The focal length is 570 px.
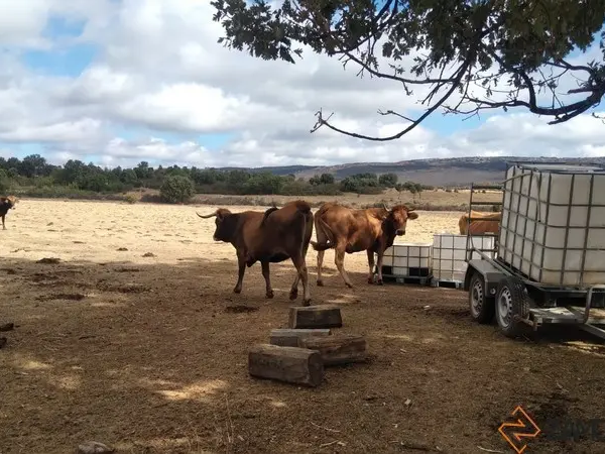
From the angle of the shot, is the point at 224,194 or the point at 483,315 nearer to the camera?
the point at 483,315

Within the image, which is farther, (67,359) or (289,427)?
(67,359)

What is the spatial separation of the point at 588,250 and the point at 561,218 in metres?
0.52

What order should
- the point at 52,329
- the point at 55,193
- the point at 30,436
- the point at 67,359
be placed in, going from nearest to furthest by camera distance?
the point at 30,436 < the point at 67,359 < the point at 52,329 < the point at 55,193

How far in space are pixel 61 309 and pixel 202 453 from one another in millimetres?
5271

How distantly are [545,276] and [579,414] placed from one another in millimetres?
2221

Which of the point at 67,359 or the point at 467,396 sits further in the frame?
the point at 67,359

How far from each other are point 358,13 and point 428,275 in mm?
7669

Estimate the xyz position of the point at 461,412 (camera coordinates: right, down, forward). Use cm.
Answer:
(135, 157, 480)

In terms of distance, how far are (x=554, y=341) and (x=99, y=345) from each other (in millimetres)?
5496

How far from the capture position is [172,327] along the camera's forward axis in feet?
24.8

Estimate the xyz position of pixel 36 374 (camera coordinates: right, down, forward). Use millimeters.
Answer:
(-2635, 1465, 5615)

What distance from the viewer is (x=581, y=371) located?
230 inches

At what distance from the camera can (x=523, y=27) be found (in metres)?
5.32

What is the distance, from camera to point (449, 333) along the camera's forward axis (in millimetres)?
7384

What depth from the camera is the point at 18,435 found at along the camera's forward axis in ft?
14.2

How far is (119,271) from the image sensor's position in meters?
12.3

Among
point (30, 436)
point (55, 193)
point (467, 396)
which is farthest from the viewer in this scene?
point (55, 193)

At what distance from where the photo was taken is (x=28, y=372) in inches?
223

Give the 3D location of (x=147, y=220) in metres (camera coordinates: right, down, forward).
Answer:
(-8.04, -0.34, 29.39)

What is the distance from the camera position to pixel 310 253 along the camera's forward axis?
1816 cm

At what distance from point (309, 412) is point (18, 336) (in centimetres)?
416

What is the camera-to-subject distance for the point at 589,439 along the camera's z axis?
172 inches
